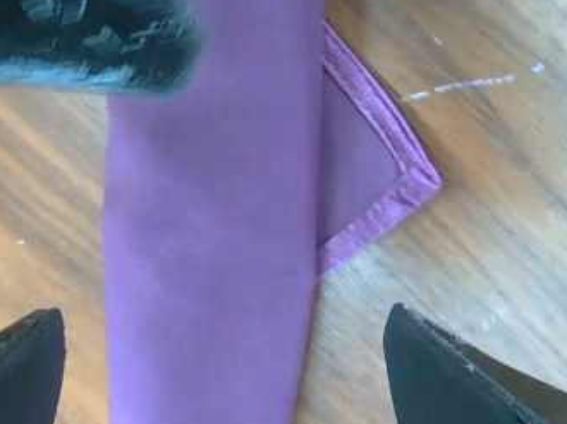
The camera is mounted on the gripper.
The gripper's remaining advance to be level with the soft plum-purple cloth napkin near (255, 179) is 0.04 metres.
